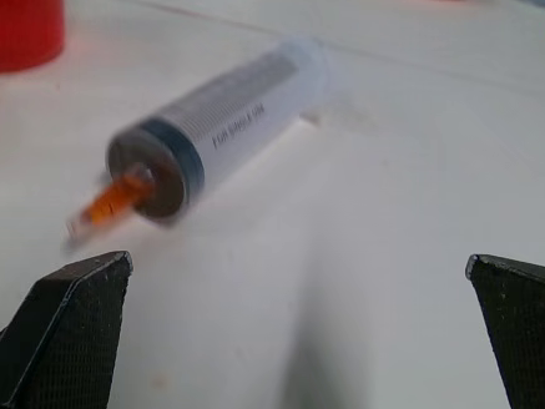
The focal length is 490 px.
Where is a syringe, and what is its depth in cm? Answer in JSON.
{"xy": [173, 155], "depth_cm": 18.0}
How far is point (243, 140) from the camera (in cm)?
21.5
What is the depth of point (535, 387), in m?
0.08
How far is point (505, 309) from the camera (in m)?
0.09
